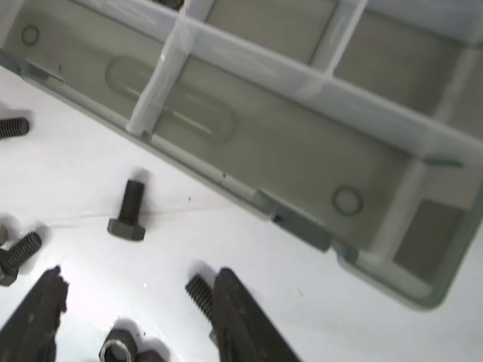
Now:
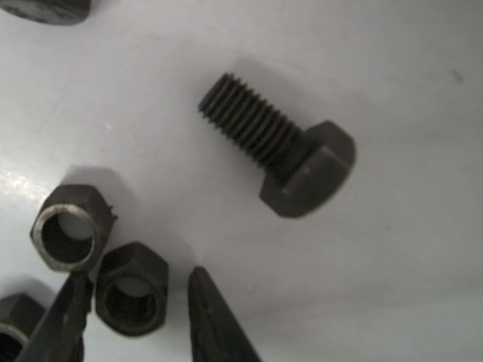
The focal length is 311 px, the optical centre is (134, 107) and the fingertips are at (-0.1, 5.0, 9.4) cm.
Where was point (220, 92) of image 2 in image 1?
[193, 282]
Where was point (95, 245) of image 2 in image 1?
[128, 361]
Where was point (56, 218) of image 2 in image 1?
[111, 347]
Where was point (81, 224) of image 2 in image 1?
[121, 351]
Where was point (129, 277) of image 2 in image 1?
out of view
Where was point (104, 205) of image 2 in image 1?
[133, 340]
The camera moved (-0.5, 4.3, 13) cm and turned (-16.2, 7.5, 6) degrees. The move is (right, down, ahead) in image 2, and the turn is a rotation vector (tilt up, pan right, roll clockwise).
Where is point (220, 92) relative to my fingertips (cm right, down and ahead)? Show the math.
In image 1: (193, 282)
Lens distortion: small, but non-square pixels can throw off triangulation
Estimated depth ≈ 7.6 cm
Right of the camera = (x − centre x) × depth / focal length = (220 − 134) × 7.6 / 311 = 2.1 cm
Down from the camera = (y − centre y) × depth / focal length = (92 − 107) × 7.6 / 311 = -0.4 cm
Offset = (right, down, depth) − fingertips = (2.1, -0.4, 7.6) − (-0.1, 5.0, 9.4) = (2.2, -5.4, -1.8) cm
Is that point where the fingertips would close? no
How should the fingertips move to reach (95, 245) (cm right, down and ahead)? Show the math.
In image 1: (128, 361)
Lens distortion: small, but non-square pixels can throw off triangulation
Estimated depth ≈ 8.7 cm
Right of the camera ≈ -1.1 cm
Down from the camera ≈ 3.6 cm
Offset = (right, down, depth) − fingertips = (-1.1, 3.6, 8.7) − (-0.1, 5.0, 9.4) = (-1.0, -1.4, -0.7) cm
Is that point where the fingertips would close? maybe
